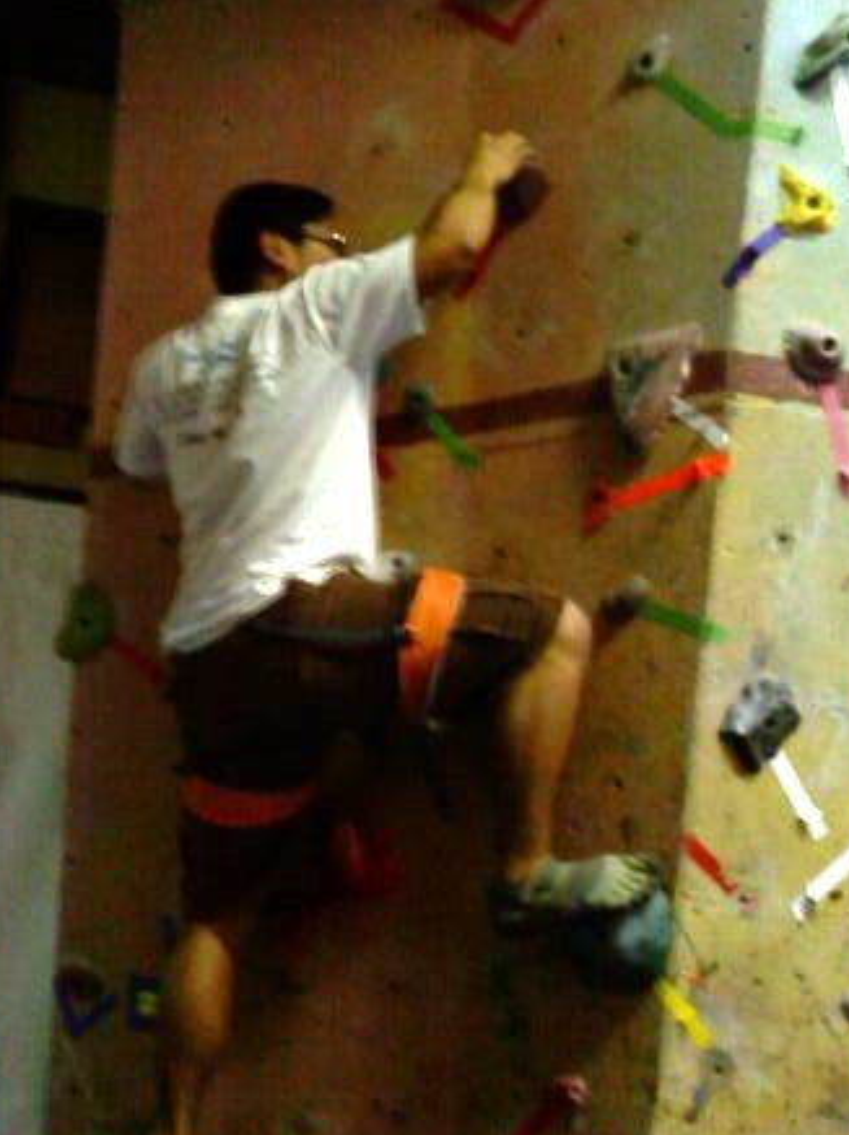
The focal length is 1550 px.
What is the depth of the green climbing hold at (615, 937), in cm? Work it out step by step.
Edge pixels: (566, 940), (674, 940)
Real size ≈ 14.1 cm
Apparent size = 674 - 566 = 108 px
Distance from the camera = focal length × real size / apparent size = 1550 × 14.1 / 108 = 202.4 cm
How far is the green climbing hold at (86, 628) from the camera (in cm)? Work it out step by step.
Edge pixels: (85, 582), (85, 663)
Real size ≈ 14.9 cm
Apparent size = 663 - 582 = 81 px
Distance from the camera = focal length × real size / apparent size = 1550 × 14.9 / 81 = 285.1 cm
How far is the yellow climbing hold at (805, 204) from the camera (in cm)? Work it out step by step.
Edge pixels: (791, 166), (791, 235)
Real size ≈ 10.0 cm
Apparent size = 235 - 166 = 69 px
Distance from the camera = focal length × real size / apparent size = 1550 × 10.0 / 69 = 224.6 cm
